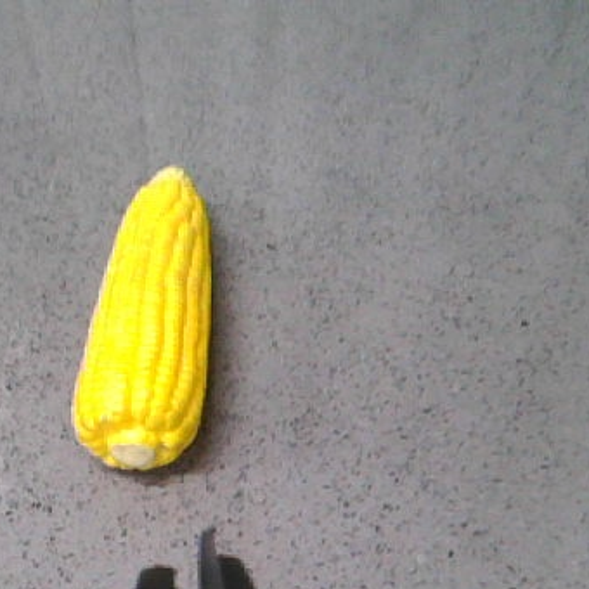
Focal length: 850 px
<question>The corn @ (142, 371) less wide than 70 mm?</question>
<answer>Yes.</answer>
